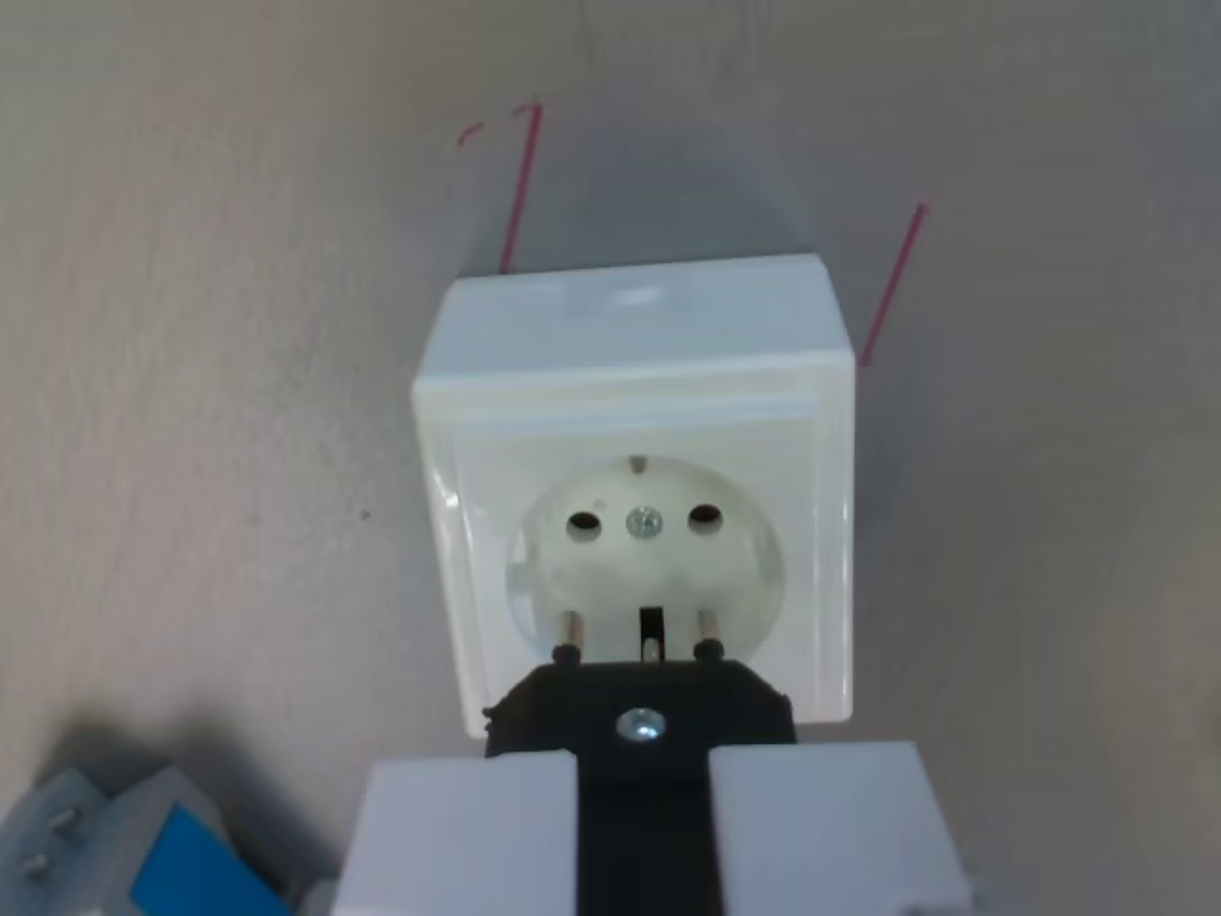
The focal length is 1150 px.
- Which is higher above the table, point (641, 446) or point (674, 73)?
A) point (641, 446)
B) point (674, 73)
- A)
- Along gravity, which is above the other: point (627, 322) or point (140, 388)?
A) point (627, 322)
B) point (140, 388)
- A)
